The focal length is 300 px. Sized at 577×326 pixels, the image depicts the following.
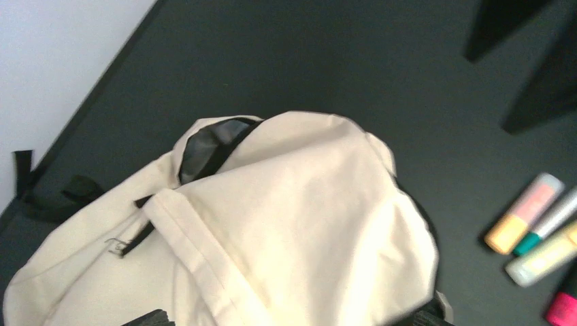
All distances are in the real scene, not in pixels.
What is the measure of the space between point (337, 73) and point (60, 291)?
16.80 inches

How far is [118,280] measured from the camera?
0.935 feet

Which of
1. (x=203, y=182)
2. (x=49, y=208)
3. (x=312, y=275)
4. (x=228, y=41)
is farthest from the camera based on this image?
(x=228, y=41)

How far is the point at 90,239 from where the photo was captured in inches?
12.51

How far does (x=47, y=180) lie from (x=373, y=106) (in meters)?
0.475

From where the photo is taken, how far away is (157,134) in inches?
16.93

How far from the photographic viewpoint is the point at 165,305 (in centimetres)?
27.3

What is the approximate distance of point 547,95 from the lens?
0.482 feet

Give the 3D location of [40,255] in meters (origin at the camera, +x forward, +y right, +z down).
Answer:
(0.312, -0.267, 0.096)

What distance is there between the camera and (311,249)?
0.244m

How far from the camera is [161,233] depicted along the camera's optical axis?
28.7cm

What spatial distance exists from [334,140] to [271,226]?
93 millimetres

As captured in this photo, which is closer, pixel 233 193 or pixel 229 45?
pixel 233 193

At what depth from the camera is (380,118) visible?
40.5cm

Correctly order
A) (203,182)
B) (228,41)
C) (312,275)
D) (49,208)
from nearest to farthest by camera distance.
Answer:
(312,275), (203,182), (49,208), (228,41)

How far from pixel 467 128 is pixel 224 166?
317 mm

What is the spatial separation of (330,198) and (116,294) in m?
0.225

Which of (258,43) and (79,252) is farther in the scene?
(258,43)

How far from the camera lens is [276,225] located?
0.258 metres

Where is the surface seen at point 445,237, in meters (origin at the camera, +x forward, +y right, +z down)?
(0.344, 0.180, 0.084)

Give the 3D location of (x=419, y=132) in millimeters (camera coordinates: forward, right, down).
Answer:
(393, 171, -44)

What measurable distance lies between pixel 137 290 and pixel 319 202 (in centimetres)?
19.5

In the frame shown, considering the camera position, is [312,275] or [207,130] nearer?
[312,275]
